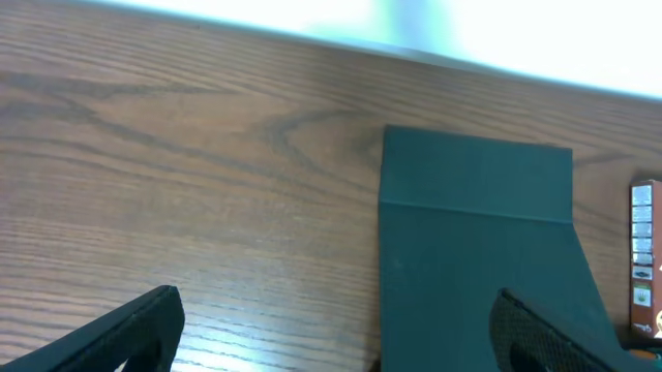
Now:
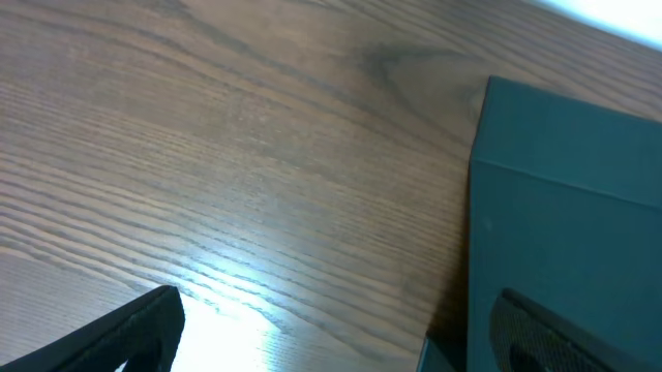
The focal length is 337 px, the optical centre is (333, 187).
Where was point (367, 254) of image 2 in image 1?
[296, 313]
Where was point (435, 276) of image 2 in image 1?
[367, 322]
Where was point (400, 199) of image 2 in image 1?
[319, 253]
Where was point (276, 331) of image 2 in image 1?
out of view
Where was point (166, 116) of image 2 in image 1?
[82, 214]
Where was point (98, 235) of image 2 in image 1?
[19, 345]
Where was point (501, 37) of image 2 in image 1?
[384, 92]
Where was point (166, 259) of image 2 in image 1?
hidden
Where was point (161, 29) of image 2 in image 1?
[72, 136]
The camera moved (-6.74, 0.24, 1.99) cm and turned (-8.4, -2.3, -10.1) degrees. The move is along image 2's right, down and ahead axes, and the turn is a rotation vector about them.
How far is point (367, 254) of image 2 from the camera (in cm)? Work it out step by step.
Same point in image 1: (296, 313)
Lens distortion: small
Without the rotation = (296, 313) rotated by (8.4, 2.3, 10.1) degrees = (295, 252)
Shift in x = 295 - 367 = -72 px
Pixels from centre = 295 - 333 = -38 px
Depth = (focal length × move right - pixels from centre × move ahead) / shift = (337 × (-6.74) - (-38) × 1.99) / (-72) = (-2271.38 - (-75.62)) / (-72) = -2195.76 / (-72) = 30.5 cm
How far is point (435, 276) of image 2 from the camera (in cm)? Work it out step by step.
Same point in image 1: (367, 322)
Lens distortion: small
Without the rotation = (367, 322) rotated by (8.4, 2.3, 10.1) degrees = (360, 273)
Shift in x = 360 - 435 = -75 px
Pixels from centre = 360 - 333 = 27 px
Depth = (focal length × move right - pixels from centre × move ahead) / shift = (337 × (-6.74) - 27 × 1.99) / (-75) = (-2271.38 - 53.73) / (-75) = -2325.11 / (-75) = 31.0 cm
